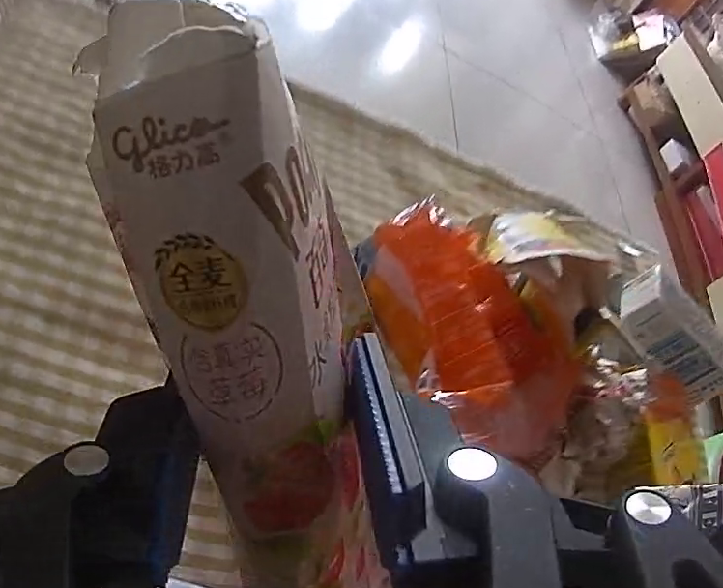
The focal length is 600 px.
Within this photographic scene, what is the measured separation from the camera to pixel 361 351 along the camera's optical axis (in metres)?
0.11

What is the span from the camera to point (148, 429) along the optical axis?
8.8 centimetres

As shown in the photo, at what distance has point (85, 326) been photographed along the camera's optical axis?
0.22m

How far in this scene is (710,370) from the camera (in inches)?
14.61

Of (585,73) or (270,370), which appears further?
(585,73)

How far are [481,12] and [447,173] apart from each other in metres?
1.58

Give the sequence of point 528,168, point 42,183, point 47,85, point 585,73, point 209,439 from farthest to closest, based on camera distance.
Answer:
1. point 585,73
2. point 528,168
3. point 47,85
4. point 42,183
5. point 209,439

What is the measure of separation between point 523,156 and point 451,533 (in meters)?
1.39

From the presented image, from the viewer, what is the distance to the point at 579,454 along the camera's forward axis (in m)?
0.26

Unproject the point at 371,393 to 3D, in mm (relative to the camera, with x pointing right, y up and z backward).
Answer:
(2, -17, -101)

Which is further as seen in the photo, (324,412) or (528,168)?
(528,168)

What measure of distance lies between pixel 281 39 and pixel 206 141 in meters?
1.16

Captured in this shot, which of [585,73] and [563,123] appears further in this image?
[585,73]

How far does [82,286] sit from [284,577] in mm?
156

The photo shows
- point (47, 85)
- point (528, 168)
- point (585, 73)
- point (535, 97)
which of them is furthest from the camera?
point (585, 73)

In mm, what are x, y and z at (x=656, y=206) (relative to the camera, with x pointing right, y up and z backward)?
(918, 236, -1663)

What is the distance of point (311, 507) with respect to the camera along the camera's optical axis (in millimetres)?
108

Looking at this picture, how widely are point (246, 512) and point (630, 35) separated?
8.177 feet

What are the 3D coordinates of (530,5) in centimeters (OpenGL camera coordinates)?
(67.4, 106.2, -200.7)

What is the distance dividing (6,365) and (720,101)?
183.0 cm

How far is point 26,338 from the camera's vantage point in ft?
0.66

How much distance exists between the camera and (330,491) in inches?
4.27

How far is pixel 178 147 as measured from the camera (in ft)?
0.24
